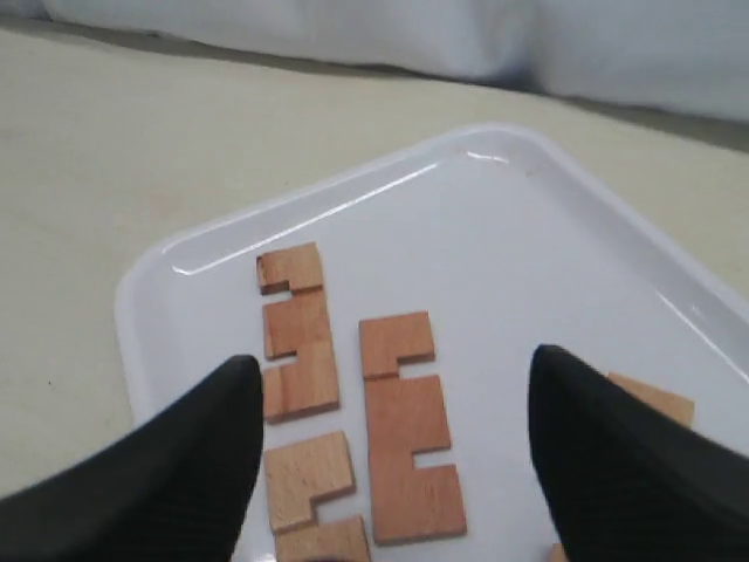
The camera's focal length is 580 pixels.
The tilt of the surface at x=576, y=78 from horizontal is 81 deg.
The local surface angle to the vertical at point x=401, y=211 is 89 deg.
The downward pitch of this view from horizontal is 48 deg.
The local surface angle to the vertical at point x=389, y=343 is 89 deg.
